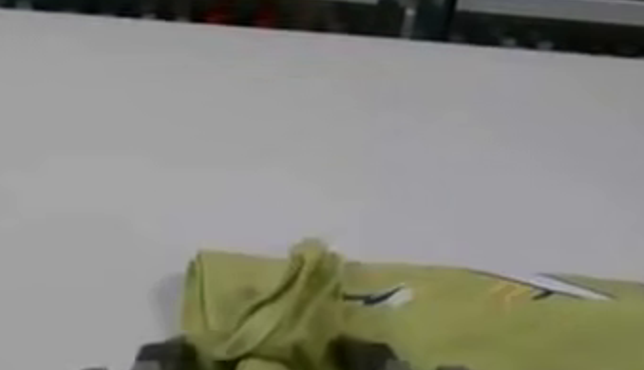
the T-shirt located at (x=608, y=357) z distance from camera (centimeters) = 24.9
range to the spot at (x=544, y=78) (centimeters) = 55.4
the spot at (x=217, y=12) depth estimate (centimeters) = 113.7
